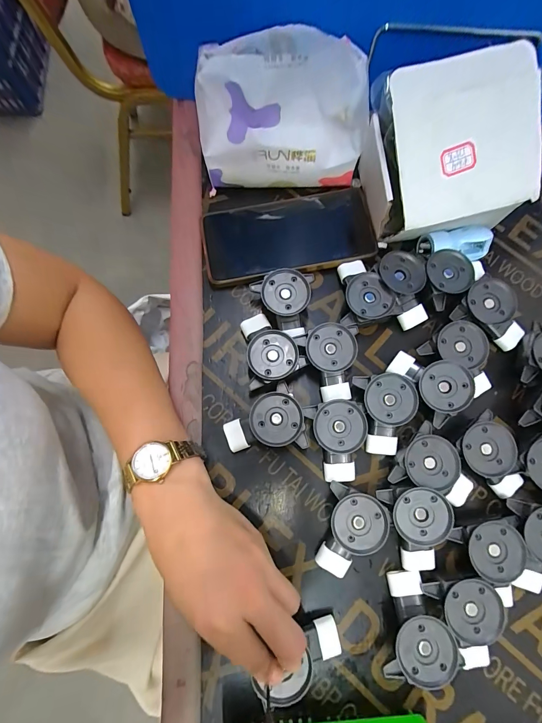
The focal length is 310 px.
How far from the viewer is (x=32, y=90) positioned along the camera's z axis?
1157mm

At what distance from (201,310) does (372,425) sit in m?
0.188

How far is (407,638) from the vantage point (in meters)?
0.210

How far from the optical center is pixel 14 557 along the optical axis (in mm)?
194

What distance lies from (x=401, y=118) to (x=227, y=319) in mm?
208

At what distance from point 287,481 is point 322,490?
0.031 m

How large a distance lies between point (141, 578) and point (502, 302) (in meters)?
0.529

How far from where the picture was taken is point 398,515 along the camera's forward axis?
23.3cm

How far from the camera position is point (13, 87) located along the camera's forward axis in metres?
1.152

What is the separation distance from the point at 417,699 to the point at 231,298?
36.1cm

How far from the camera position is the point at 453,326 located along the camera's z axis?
27.1 centimetres

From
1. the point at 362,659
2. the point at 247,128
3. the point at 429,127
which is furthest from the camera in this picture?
the point at 247,128

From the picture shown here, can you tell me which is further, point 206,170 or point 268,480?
point 206,170

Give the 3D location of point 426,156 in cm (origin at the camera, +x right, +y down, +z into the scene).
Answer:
(12.2, -15.9, 25.7)

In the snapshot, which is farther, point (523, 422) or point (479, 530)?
point (523, 422)

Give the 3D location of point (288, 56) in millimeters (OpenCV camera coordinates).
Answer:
(14, -228, 254)

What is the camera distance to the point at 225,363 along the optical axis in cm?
29.3

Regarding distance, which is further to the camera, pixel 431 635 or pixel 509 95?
pixel 509 95

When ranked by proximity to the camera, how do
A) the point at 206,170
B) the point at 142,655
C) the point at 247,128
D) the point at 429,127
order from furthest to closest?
the point at 142,655 > the point at 206,170 > the point at 247,128 > the point at 429,127

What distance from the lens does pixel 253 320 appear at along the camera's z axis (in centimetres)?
29.2

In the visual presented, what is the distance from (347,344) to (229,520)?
0.547 feet

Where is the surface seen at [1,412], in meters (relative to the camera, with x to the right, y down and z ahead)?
(-0.166, 0.033, 0.194)

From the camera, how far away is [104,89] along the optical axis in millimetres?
806
